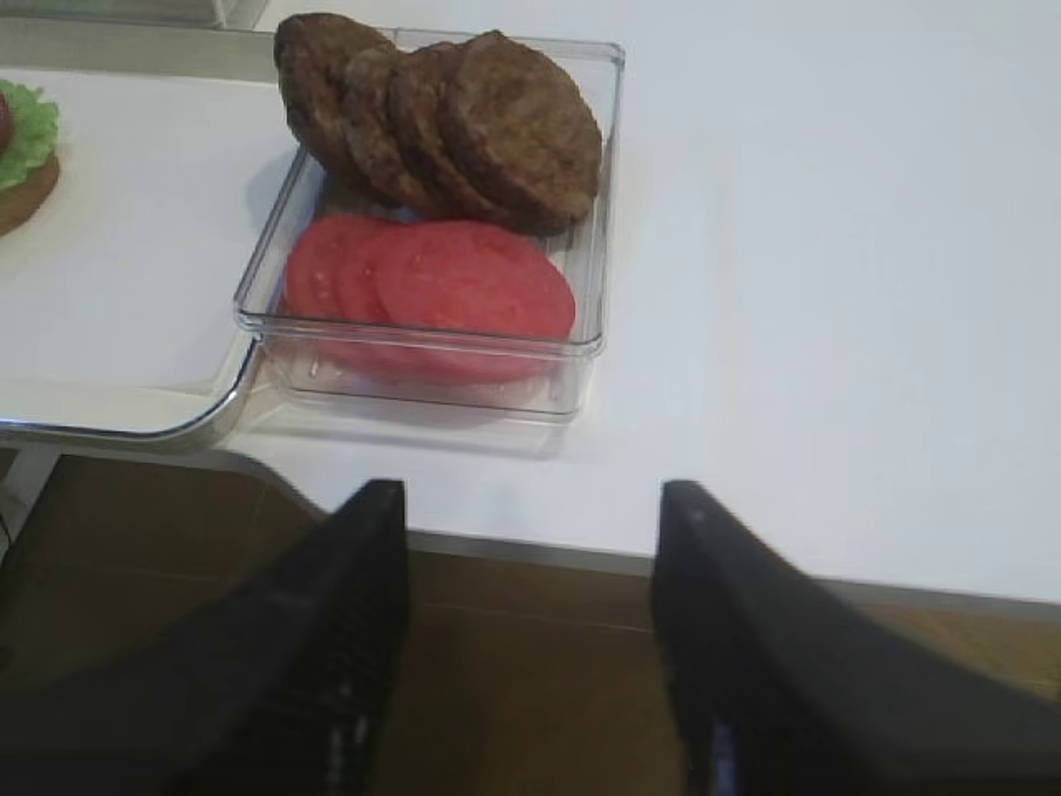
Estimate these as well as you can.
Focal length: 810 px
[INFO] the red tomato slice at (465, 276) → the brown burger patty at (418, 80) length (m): 0.087
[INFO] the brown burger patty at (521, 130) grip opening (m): 0.080
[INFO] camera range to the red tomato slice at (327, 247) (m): 0.323
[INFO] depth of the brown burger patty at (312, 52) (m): 0.338
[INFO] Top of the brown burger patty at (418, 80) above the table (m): 0.065
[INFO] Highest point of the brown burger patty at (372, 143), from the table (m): 0.064
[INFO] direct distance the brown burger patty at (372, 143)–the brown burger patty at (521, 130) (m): 0.066
